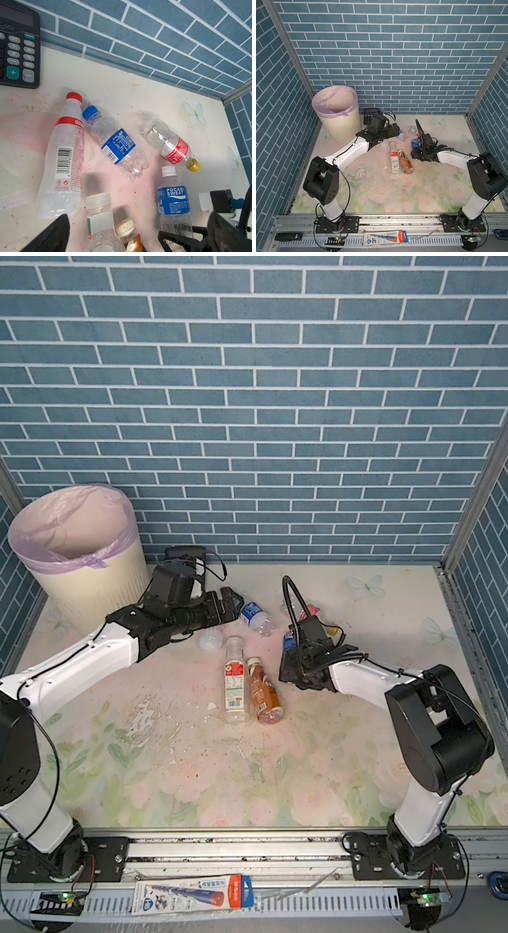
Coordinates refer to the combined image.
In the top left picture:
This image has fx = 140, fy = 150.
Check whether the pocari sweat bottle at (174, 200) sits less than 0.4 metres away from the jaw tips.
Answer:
yes
